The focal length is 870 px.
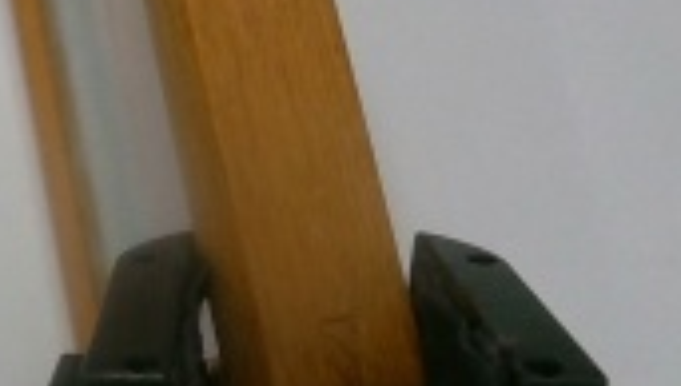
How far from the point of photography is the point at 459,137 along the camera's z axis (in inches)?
10.45

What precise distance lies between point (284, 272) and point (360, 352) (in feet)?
0.038

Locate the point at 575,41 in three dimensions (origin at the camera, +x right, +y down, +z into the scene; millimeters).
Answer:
(74, -48, 299)

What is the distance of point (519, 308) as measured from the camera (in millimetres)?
88

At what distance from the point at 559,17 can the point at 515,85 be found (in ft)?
0.110

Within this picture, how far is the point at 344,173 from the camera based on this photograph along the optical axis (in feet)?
0.315

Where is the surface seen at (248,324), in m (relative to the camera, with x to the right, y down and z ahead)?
(-0.010, 0.014, 0.090)

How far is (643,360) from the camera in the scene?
0.894 feet

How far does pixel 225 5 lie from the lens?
96mm

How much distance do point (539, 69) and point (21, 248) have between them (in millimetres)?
172

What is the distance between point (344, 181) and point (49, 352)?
125 millimetres

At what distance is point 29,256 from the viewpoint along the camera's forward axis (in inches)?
7.79

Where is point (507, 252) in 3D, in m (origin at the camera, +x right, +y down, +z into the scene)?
(0.048, 0.018, 0.261)

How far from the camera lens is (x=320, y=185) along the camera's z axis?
9.5 cm

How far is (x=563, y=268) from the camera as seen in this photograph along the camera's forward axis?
0.883 feet

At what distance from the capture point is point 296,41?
0.099 m

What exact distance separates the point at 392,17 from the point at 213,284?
18.5cm

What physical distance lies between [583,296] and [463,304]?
7.52 inches
